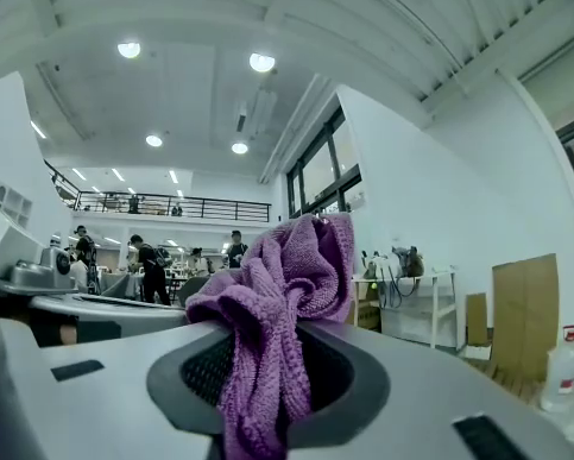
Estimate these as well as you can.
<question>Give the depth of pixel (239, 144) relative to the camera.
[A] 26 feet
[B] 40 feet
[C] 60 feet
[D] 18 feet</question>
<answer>D</answer>
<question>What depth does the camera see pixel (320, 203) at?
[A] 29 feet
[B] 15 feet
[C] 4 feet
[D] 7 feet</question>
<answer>B</answer>
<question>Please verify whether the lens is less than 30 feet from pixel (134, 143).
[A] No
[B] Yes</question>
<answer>B</answer>
